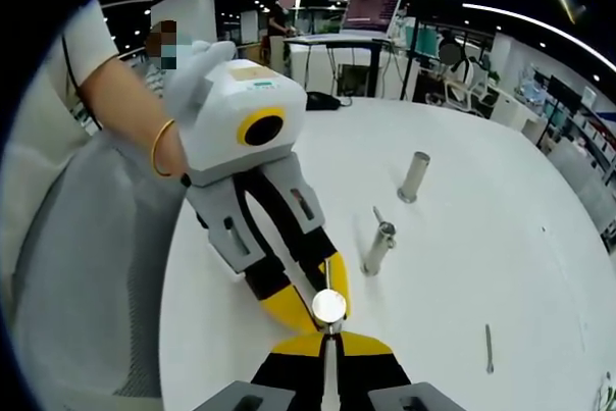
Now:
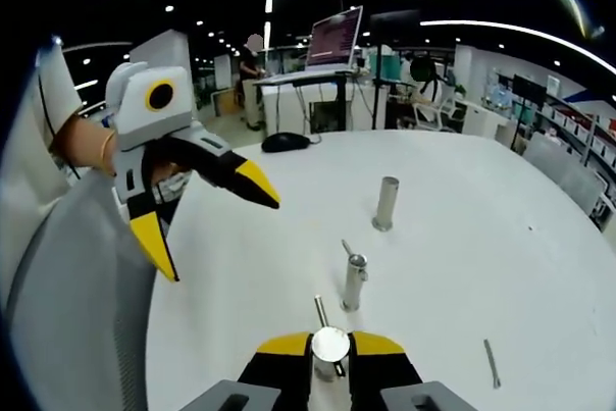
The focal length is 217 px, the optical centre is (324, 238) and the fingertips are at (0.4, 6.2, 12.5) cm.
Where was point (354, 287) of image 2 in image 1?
[378, 252]
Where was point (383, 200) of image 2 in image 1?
[412, 174]
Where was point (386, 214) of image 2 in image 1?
[412, 187]
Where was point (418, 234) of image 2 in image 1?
[440, 211]
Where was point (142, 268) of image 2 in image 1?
[161, 214]
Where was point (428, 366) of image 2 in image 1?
[428, 345]
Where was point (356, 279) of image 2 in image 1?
[382, 246]
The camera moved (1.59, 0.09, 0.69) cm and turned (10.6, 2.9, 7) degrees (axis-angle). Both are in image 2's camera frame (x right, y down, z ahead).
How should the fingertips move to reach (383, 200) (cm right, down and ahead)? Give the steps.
Match in image 1: (412, 174)
Lens distortion: small
With the camera's turn undone = (412, 174) rotated by (-10.6, -2.9, -7) degrees = (391, 208)
Shift in x = 391 − 383 = 8 px, too small to triangulate
Estimated depth ≈ 23.7 cm
Right of the camera ≈ 6.7 cm
Down from the camera ≈ -4.2 cm
From the fingertips = (right, down, depth) − fingertips = (6.7, -4.2, 23.7) − (0.4, 6.2, 12.5) = (6.3, -10.4, 11.2) cm
Is that point where the fingertips would close? no
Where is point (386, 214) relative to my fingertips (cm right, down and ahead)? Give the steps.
Match in image 1: (412, 187)
Lens distortion: small
With the camera's turn undone = (412, 187) rotated by (-10.6, -2.9, -7) degrees = (393, 219)
Shift in x = 393 − 386 = 7 px, too small to triangulate
Estimated depth ≈ 24.7 cm
Right of the camera ≈ 7.3 cm
Down from the camera ≈ -2.8 cm
From the fingertips = (right, down, depth) − fingertips = (7.3, -2.8, 24.7) − (0.4, 6.2, 12.5) = (6.9, -9.0, 12.2) cm
Is that point where the fingertips would close? no
